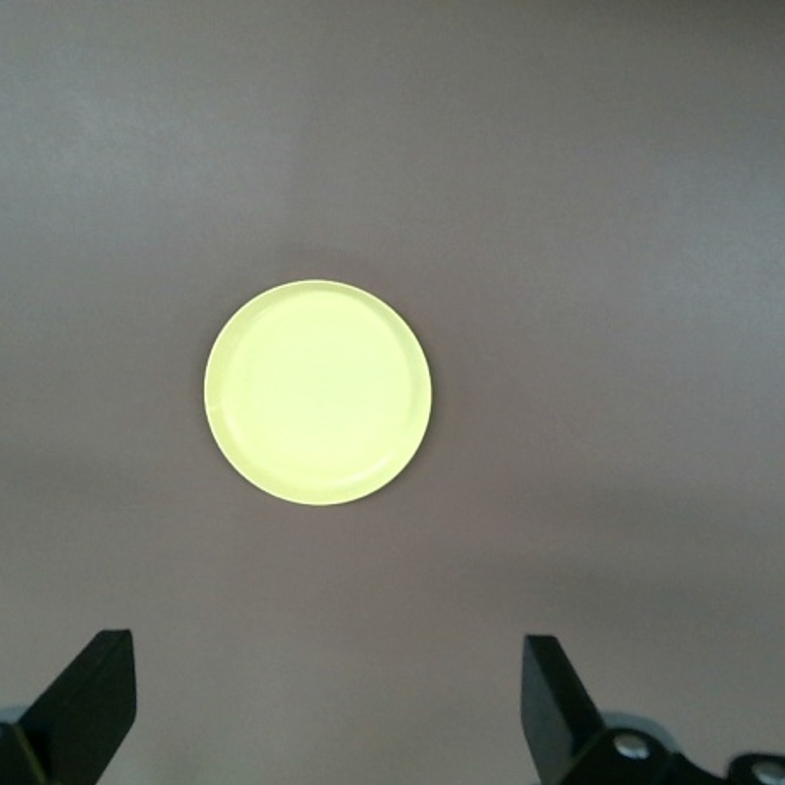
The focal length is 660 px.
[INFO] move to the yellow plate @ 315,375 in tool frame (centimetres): 4 left, then 4 up, then 39 forward
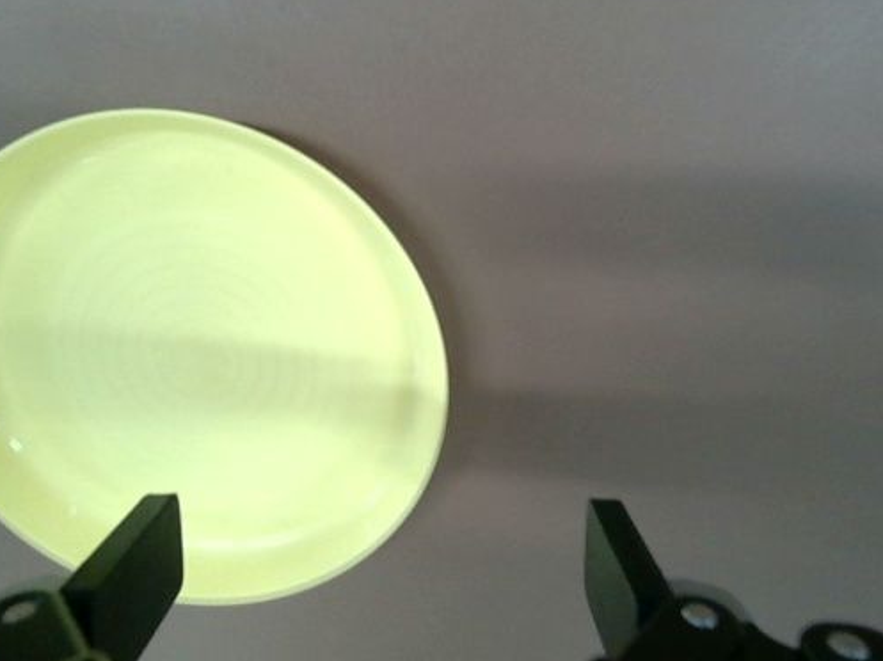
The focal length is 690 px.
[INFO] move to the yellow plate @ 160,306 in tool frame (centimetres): 9 left, then 4 up, then 9 forward
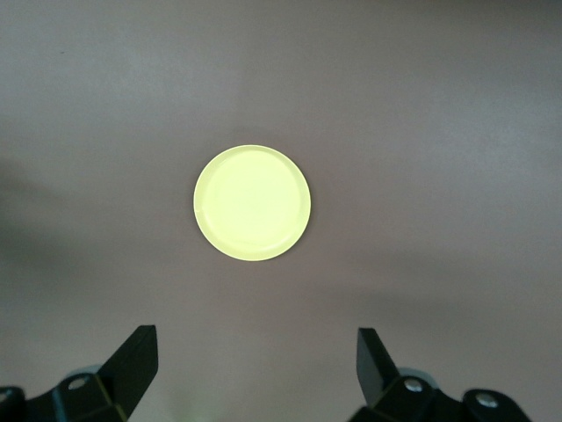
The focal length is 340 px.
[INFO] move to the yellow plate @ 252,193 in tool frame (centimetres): 3 left, then 4 up, then 39 forward
